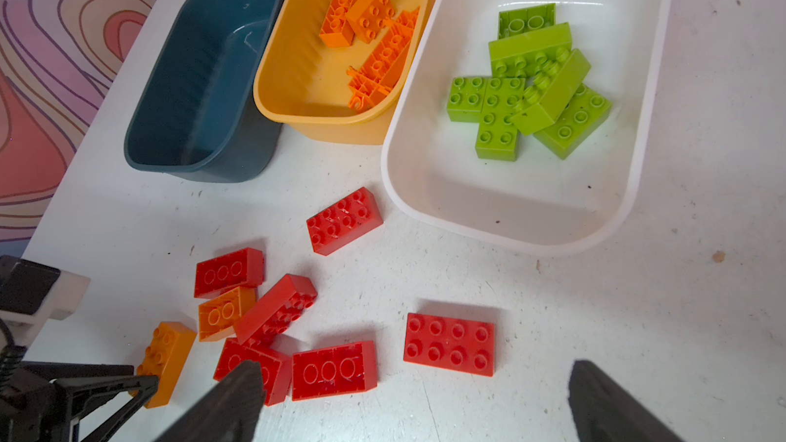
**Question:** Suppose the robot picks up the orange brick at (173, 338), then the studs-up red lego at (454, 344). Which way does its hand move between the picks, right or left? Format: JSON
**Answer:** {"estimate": "right"}

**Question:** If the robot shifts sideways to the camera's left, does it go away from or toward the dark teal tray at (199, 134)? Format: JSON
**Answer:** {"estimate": "toward"}

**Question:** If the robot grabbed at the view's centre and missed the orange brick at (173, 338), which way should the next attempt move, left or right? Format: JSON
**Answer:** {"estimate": "left"}

